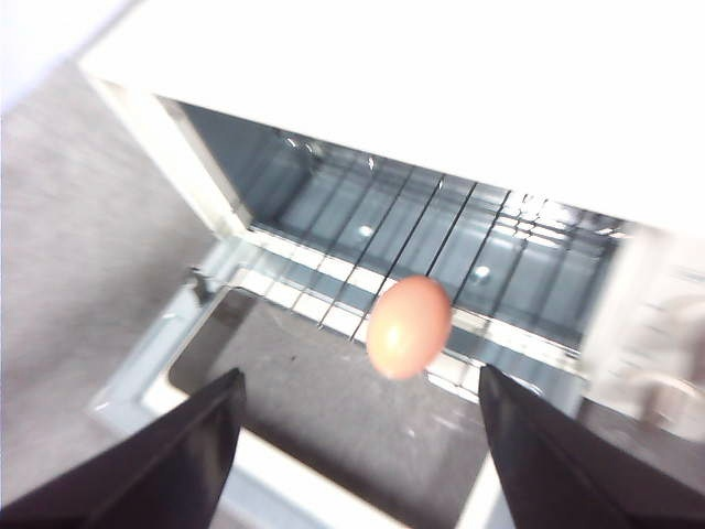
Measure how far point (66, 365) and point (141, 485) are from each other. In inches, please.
16.4in.
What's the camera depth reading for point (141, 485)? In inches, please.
3.0in.
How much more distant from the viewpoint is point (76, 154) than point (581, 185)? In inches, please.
16.2in.
